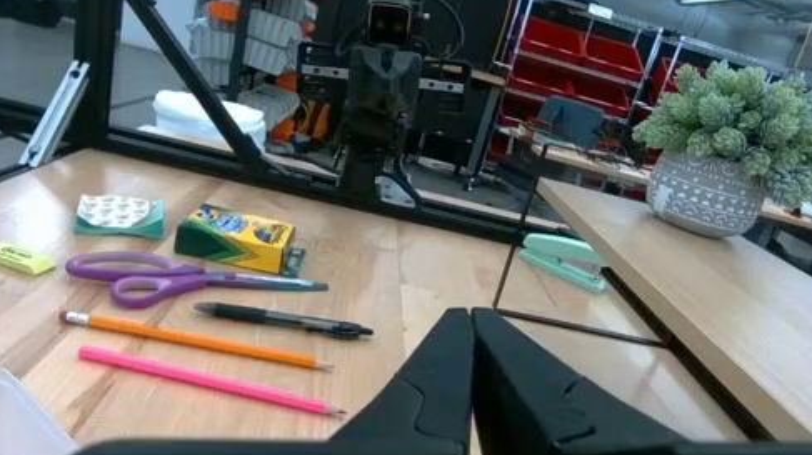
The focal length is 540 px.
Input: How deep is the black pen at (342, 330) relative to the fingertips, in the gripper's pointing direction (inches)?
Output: approximately 11.2 in
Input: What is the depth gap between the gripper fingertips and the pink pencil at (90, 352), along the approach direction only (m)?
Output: approximately 0.195 m
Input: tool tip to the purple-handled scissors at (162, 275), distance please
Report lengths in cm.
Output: approximately 38.8 cm
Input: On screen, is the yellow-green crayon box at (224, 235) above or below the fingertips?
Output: above
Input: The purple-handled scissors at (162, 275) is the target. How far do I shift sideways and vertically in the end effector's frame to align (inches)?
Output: left 8.4 in, down 5.0 in
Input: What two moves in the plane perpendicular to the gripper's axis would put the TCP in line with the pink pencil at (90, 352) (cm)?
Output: left 21.6 cm, down 13.3 cm
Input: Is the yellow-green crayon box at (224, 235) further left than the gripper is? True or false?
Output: true
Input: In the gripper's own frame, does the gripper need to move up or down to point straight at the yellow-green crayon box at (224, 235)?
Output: down
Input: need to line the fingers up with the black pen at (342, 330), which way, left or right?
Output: left
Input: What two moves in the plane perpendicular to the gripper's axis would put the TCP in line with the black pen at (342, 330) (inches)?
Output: left 2.7 in, down 6.6 in
